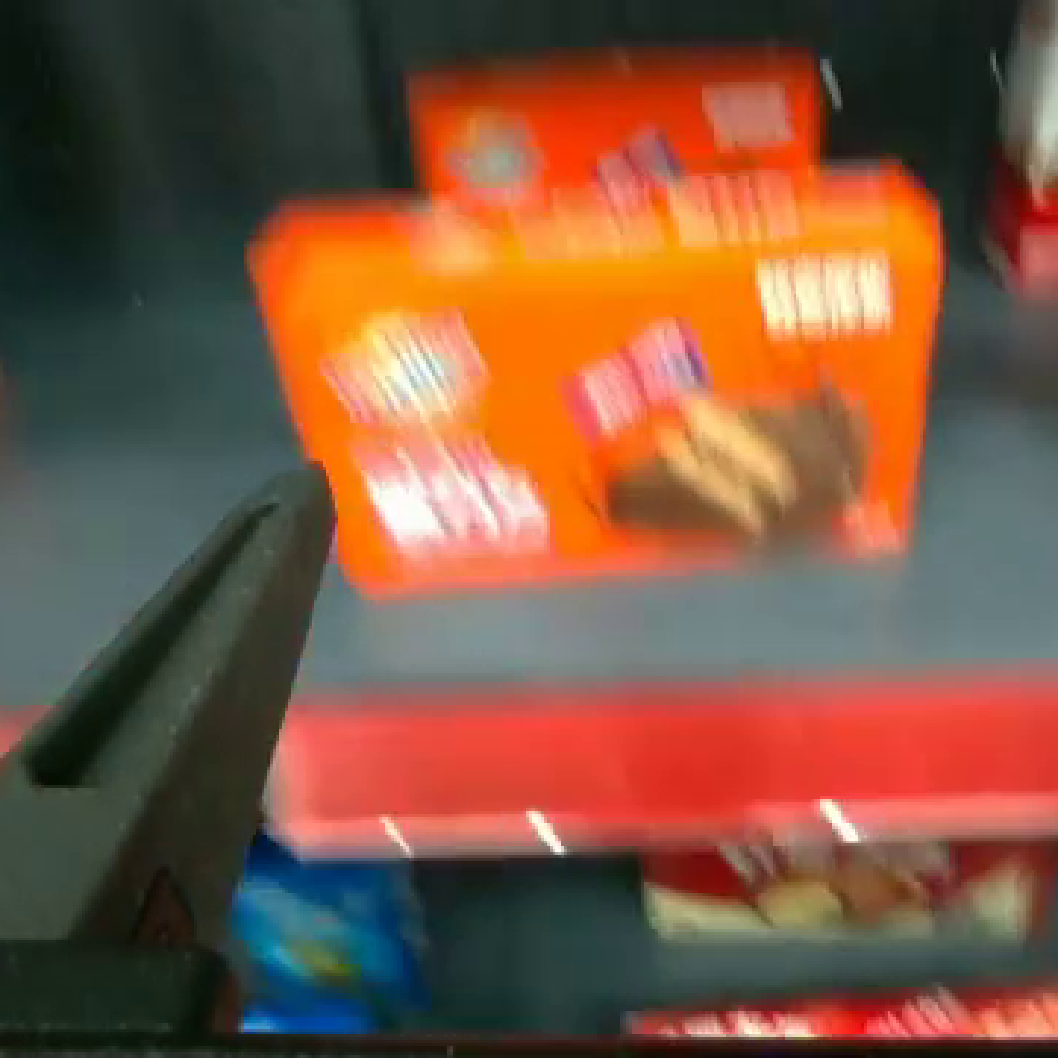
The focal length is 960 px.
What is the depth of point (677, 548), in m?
0.299
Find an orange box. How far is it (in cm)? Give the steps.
Location: (601, 377)
Edge pixels: (290, 402), (926, 354)
Size in pixels = sqrt((926 - 290)^2 + (402 - 354)^2) = 638 px
Actual size: about 17.6 cm
Depth = focal length * actual size / size in pixels = 960 * 17.6 / 638 = 26.5 cm
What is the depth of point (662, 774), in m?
0.270
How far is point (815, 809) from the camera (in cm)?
27.3
